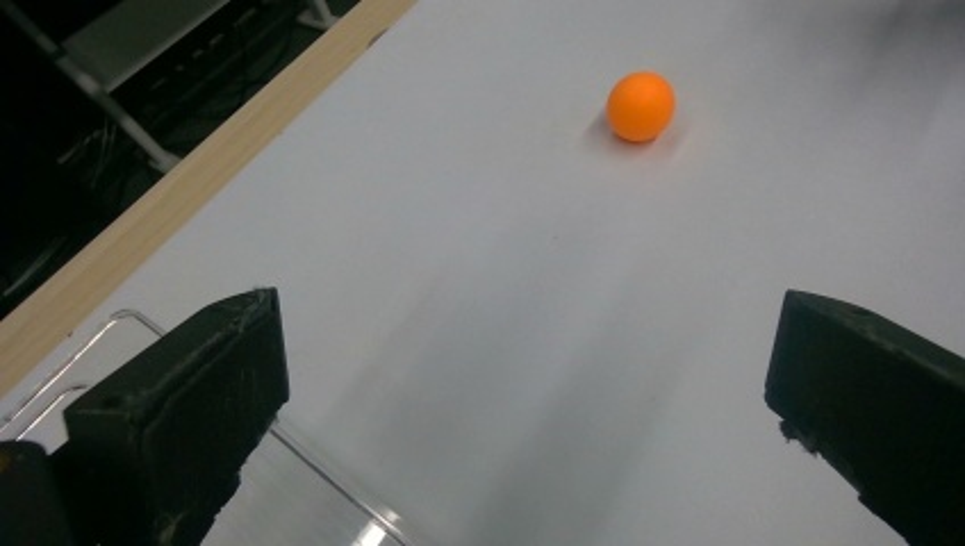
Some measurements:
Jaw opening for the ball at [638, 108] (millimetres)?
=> Approx. 39 mm.
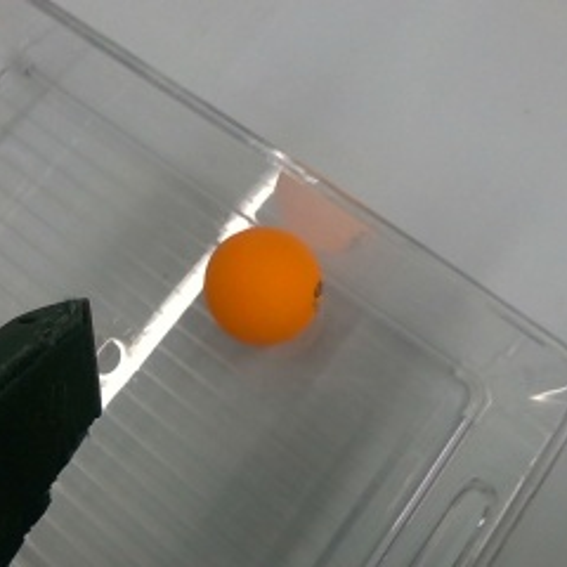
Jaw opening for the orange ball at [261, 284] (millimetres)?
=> Approx. 38 mm.
